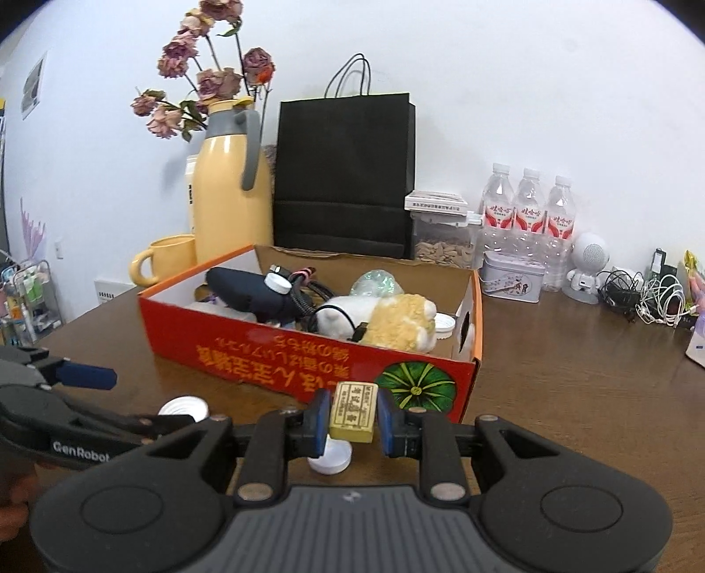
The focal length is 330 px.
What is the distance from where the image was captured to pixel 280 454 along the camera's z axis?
0.229ft

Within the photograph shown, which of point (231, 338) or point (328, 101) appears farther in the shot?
point (328, 101)

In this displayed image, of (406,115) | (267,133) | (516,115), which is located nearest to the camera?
(406,115)

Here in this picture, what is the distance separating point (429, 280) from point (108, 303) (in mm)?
525

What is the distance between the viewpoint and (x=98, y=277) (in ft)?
3.405

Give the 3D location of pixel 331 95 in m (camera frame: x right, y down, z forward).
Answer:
(-0.046, -0.467, 0.575)

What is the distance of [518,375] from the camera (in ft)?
1.004

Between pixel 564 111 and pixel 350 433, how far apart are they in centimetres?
69.5

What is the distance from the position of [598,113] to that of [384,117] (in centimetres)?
45.1

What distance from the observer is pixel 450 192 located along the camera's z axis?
59.5cm

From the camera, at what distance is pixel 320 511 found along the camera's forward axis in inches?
1.99

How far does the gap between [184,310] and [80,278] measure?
1377mm

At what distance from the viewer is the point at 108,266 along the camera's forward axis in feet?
3.253

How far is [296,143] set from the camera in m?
0.539

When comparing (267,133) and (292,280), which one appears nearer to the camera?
(292,280)

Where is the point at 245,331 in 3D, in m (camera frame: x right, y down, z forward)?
(-0.085, 0.011, 0.250)

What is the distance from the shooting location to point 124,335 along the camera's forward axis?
1.171 ft

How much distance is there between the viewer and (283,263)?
0.479m

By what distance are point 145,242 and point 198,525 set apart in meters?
1.091

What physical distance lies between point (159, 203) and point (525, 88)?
38.75 inches

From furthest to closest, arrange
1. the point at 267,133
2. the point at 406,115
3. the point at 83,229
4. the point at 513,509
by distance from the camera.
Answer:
the point at 83,229, the point at 267,133, the point at 406,115, the point at 513,509

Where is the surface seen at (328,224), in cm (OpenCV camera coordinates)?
(-4.6, -16.9, 57.9)

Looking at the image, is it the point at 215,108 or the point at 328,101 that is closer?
the point at 215,108
